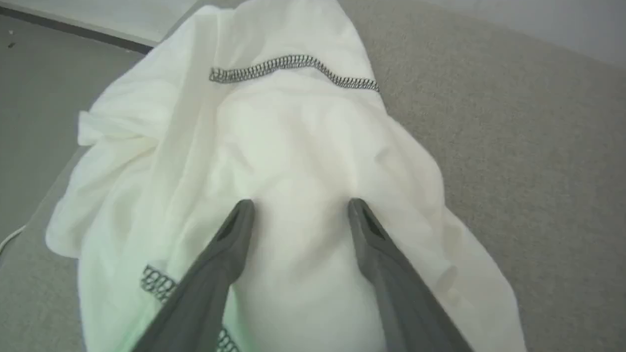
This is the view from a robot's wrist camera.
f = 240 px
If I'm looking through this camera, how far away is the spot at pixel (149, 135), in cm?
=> 13.0
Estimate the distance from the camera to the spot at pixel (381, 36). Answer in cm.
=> 22.1
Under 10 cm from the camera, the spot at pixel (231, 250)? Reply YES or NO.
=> YES
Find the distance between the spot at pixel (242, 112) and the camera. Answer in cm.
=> 13.4
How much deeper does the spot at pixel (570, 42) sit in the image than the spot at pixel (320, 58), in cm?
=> 13.2
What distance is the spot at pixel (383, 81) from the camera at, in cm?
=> 19.2
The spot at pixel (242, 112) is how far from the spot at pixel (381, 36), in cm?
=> 16.4
